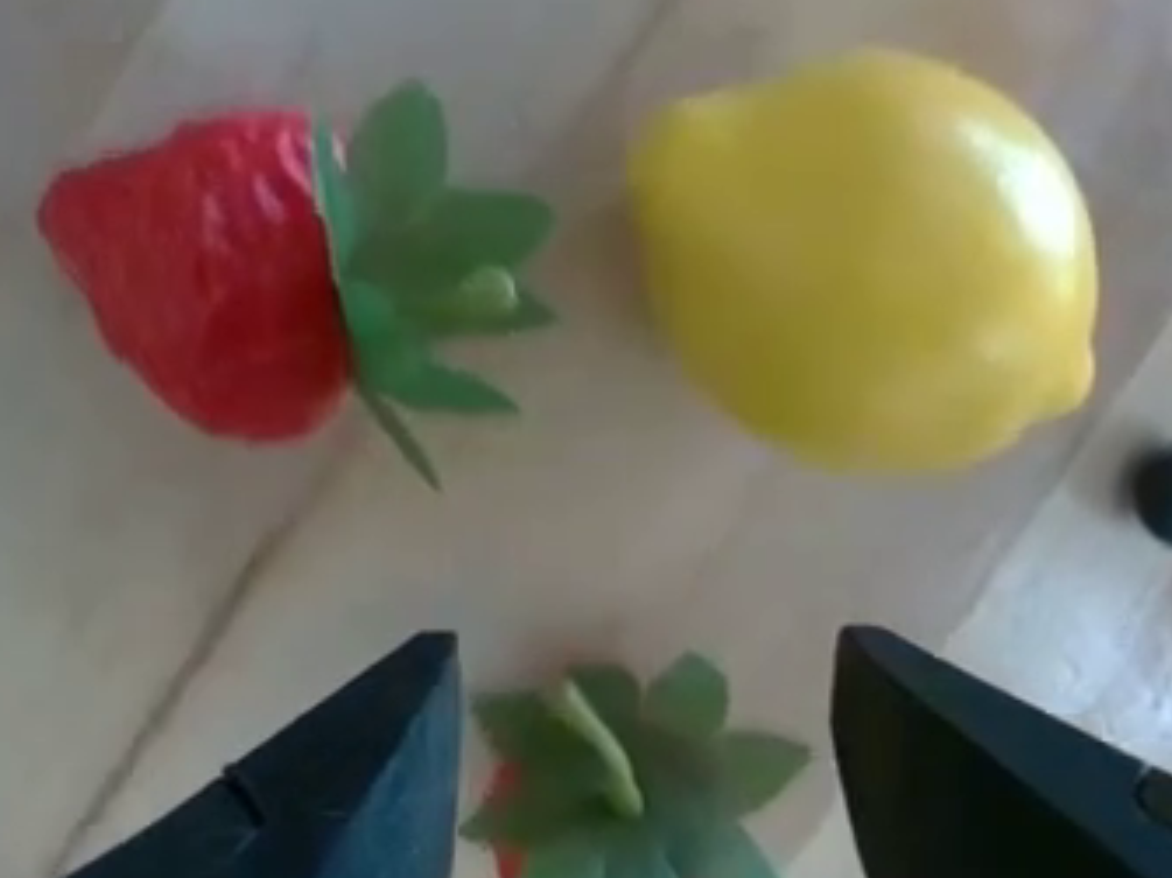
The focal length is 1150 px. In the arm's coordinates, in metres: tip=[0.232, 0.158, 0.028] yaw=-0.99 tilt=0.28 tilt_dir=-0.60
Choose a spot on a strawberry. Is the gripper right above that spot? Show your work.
Strawberry: at (627, 785)
Spot straight below the gripper: (563, 567)
Error right in the image ≈ 0.000 m
Error up in the image ≈ -0.018 m
Image right, in the arm's axes = (cos(yaw), sin(yaw)) = (cos(-0.99), sin(-0.99)) = (0.549, -0.836)
Image up, in the arm's axes = (-sin(yaw), cos(yaw)) = (0.836, 0.549)
Move = error right × image right + error up × image up = 0.000 × (0.549, -0.836) + (-0.018) × (0.836, 0.549) = (-0.015, -0.010) m
Goal = tip + move = (0.232, 0.158) + (-0.015, -0.010) = (0.217, 0.148) m
Length of the move = √((-0.015)² + (-0.010)²) = 0.018 m
Lined up (within 0.02 m)? 0.018 < 0.02, so yes
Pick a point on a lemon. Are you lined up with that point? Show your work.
Lemon: at (869, 253)
Spot straight below the gripper: (563, 567)
Error right in the image ≈ 0.020 m
Error up in the image ≈ 0.041 m
Image right, in the arm's axes = (cos(yaw), sin(yaw)) = (cos(-0.99), sin(-0.99)) = (0.549, -0.836)
Image up, in the arm's axes = (-sin(yaw), cos(yaw)) = (0.836, 0.549)
Move = error right × image right + error up × image up = 0.020 × (0.549, -0.836) + 0.041 × (0.836, 0.549) = (0.045, 0.006) m
Goal = tip + move = (0.232, 0.158) + (0.045, 0.006) = (0.277, 0.164) m
Length of the move = √(0.045² + 0.006²) = 0.045 m
Lined up (within 0.02 m)? 0.045 ≥ 0.02, so no
